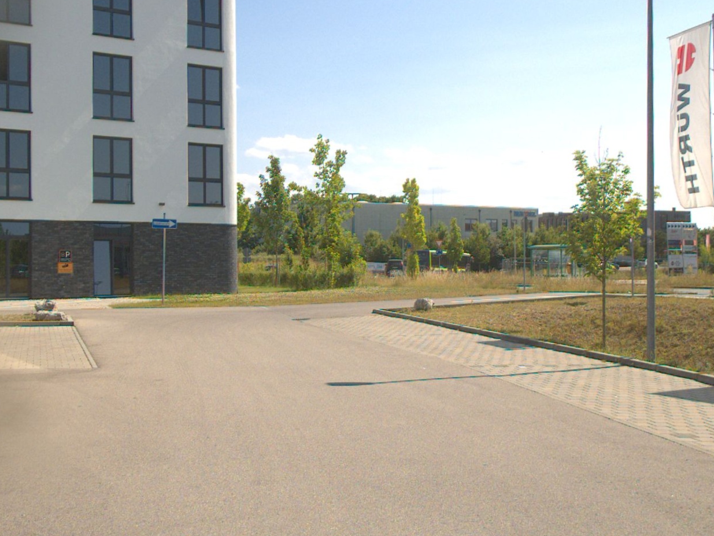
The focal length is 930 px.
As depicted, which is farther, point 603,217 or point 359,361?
point 603,217

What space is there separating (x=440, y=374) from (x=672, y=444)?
511 centimetres

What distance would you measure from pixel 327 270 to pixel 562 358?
2874cm

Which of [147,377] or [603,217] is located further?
[603,217]

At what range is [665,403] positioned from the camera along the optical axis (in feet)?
35.0

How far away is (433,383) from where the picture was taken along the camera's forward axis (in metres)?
11.8

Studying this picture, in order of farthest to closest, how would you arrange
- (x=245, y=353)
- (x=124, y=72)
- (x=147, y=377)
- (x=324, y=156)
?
(x=324, y=156)
(x=124, y=72)
(x=245, y=353)
(x=147, y=377)

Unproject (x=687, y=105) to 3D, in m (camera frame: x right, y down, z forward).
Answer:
(7.47, -3.52, 21.32)

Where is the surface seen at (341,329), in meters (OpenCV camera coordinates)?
(-0.35, 1.37, 21.83)

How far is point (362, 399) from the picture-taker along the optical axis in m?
10.4

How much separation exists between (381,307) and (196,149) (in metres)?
14.1

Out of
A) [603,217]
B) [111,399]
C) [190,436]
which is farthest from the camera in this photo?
[603,217]

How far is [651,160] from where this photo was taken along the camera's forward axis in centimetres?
1504

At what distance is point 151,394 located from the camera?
10.5 m

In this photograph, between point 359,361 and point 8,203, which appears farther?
point 8,203

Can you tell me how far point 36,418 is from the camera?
28.6ft

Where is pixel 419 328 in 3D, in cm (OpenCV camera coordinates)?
(145, 133, 2181)

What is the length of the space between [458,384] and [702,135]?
38.9 ft

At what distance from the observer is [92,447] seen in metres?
7.42

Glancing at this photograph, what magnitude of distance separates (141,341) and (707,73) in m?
13.5

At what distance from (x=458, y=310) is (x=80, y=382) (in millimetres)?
16475

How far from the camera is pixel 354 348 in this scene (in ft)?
54.8

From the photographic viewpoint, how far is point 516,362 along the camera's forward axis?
14711mm
